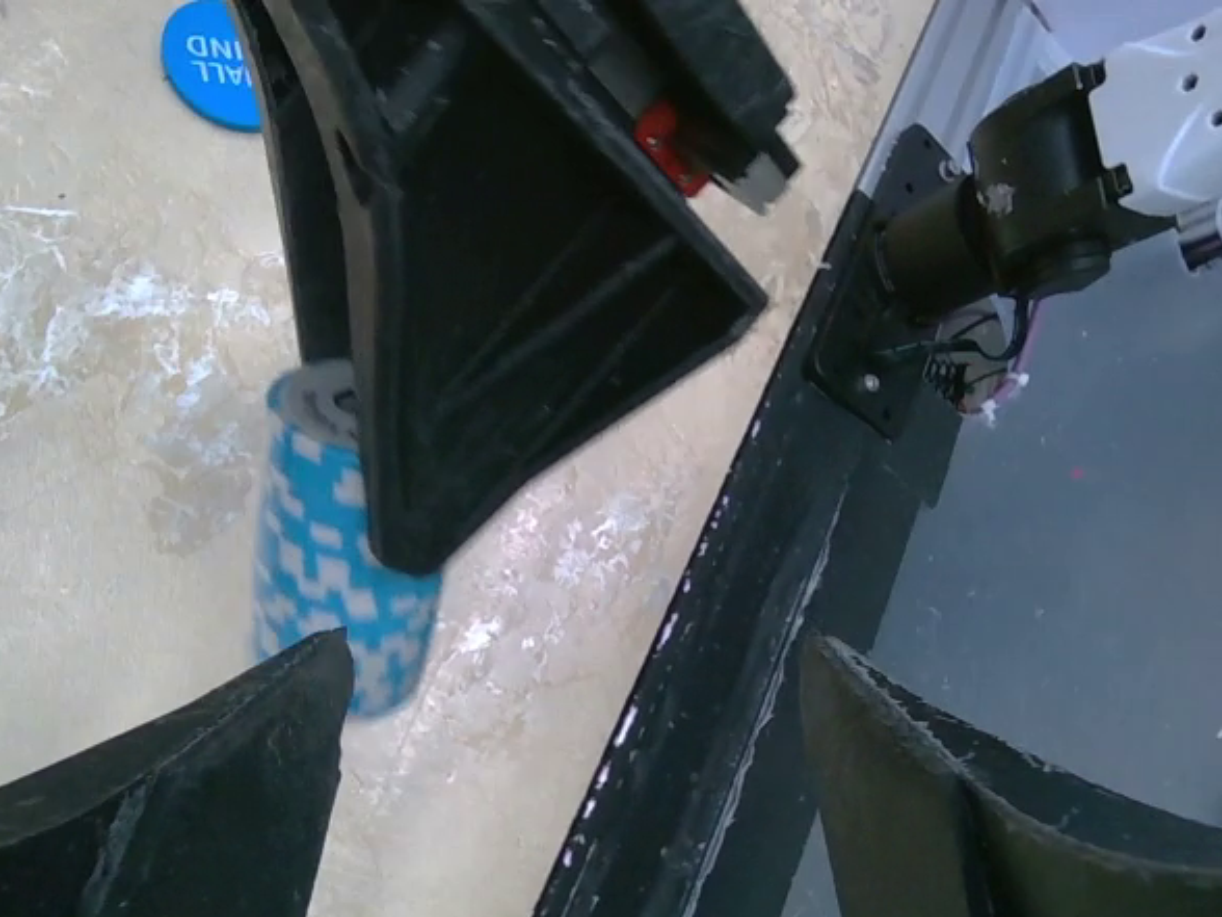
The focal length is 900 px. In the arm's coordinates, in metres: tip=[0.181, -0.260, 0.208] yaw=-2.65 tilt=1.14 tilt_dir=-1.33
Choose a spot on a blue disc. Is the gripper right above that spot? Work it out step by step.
Blue disc: pixel (202, 46)
Spot straight below the gripper: (317, 687)
Error right in the picture ≈ -0.064 m
Error up in the picture ≈ 0.228 m
Picture right, in the arm's axes = (cos(yaw), sin(yaw)) = (cos(-2.65), sin(-2.65)) = (-0.882, -0.472)
Picture up, in the arm's axes = (-sin(yaw), cos(yaw)) = (0.472, -0.882)
Move = error right × picture right + error up × picture up = -0.064 × (-0.882, -0.472) + 0.228 × (0.472, -0.882) = (0.164, -0.171) m
Target = tip + move = (0.181, -0.260) + (0.164, -0.171) = (0.345, -0.431) m
Length of the move = √(0.164² + (-0.171)²) = 0.237 m
Lined up (within 0.02 m)? 0.237 ≥ 0.02, so no
